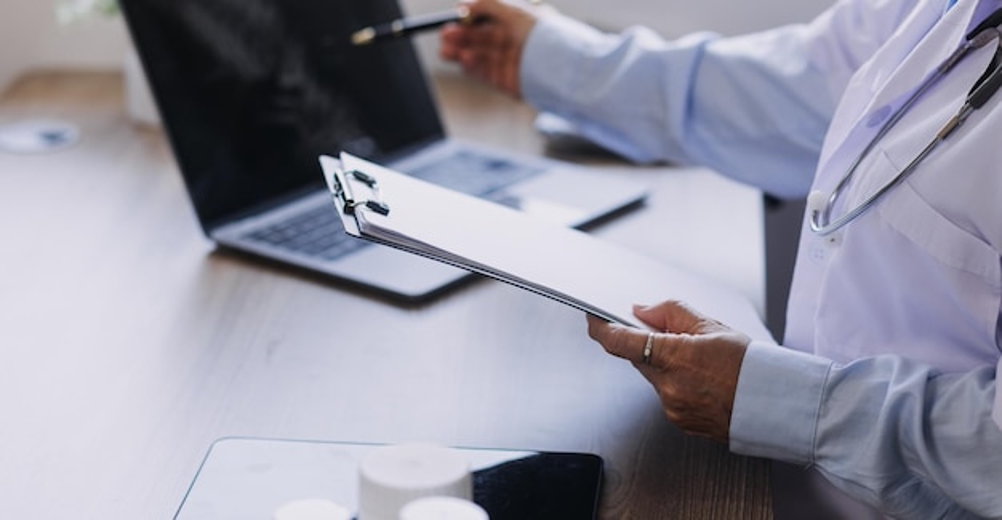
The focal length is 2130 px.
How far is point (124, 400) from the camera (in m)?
1.361
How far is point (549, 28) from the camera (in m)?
1.761
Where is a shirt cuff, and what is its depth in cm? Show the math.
Position in the image: (778, 404)
Edge pixels: (770, 458), (786, 349)
Size in the image = √((786 − 770)² + (458 − 349)²) = 110 px
Real size ≈ 6.6 cm
Distance from the camera = focal length × real size / size in the image = 2130 × 6.6 / 110 = 127.8 cm
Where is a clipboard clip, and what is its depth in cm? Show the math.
Position in the image: (349, 191)
Edge pixels: (333, 176), (388, 212)
Size in the image = √((388 − 333)² + (212 − 176)²) = 66 px
Real size ≈ 4.0 cm
Distance from the camera = focal length × real size / size in the image = 2130 × 4.0 / 66 = 129.1 cm
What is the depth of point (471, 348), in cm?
144.2
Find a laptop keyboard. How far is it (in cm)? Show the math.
Position in the image: (445, 172)
Edge pixels: (250, 239), (541, 168)
Size in the image = √((541 − 250)² + (239 − 168)²) = 300 px
Real size ≈ 23.1 cm
Distance from the camera = focal length × real size / size in the image = 2130 × 23.1 / 300 = 164.0 cm
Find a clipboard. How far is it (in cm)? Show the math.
Position in the image: (519, 247)
Edge pixels: (327, 183), (769, 333)
Size in the image = √((769 − 327)² + (333 − 183)²) = 467 px
Real size ≈ 29.7 cm
Distance from the camera = focal length × real size / size in the image = 2130 × 29.7 / 467 = 135.5 cm
